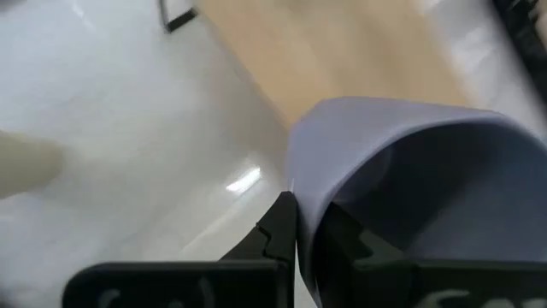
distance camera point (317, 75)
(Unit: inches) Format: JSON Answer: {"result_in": 10.0}
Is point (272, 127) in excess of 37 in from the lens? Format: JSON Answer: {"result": false}
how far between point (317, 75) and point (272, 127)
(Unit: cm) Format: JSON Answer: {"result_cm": 15.4}
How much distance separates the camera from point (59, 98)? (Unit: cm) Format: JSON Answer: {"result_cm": 31.7}
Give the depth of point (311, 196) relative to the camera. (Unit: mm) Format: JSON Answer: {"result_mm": 88}
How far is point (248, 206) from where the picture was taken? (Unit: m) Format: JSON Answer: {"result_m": 0.383}
